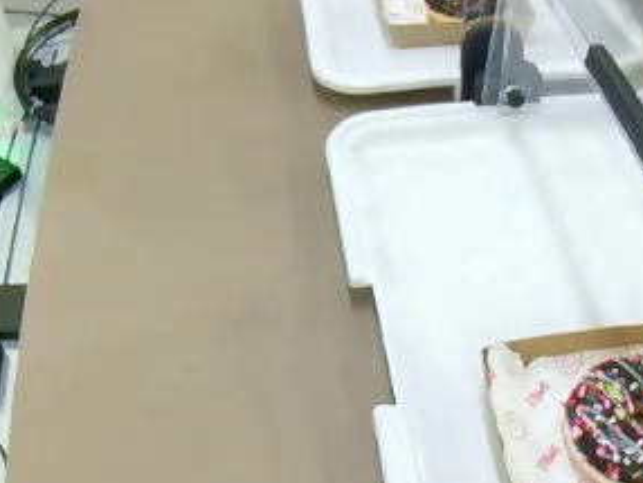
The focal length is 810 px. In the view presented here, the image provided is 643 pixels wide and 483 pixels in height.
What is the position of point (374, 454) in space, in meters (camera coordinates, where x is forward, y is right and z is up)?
(0.479, 0.031, -0.128)

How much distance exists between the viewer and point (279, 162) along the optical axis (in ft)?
2.19

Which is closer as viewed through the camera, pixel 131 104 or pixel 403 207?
pixel 403 207

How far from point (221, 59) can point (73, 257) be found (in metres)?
0.27

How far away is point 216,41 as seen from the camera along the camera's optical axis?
2.644 ft

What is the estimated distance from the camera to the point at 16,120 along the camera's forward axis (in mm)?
981

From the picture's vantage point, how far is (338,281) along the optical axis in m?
0.57

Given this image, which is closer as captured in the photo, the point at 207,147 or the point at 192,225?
the point at 192,225

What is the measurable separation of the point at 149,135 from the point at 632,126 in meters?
0.45

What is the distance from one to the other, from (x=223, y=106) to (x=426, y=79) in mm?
181

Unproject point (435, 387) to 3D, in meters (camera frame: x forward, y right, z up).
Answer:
(0.502, 0.071, -0.091)

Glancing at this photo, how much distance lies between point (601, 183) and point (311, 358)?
0.887ft

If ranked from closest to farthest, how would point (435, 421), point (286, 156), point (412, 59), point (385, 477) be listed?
point (385, 477)
point (435, 421)
point (286, 156)
point (412, 59)

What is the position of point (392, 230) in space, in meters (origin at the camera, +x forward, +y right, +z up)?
(0.596, 0.051, 0.009)

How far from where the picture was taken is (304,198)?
637mm

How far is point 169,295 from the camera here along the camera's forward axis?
581mm

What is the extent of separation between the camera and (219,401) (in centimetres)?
51.5

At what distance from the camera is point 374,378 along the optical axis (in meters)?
0.52

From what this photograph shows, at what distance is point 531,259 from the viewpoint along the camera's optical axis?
0.57 m

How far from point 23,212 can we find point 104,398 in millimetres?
424

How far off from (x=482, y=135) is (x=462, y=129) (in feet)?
0.06

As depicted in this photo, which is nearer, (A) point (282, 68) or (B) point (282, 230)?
(B) point (282, 230)

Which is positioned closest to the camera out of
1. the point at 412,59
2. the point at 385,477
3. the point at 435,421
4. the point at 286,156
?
the point at 385,477
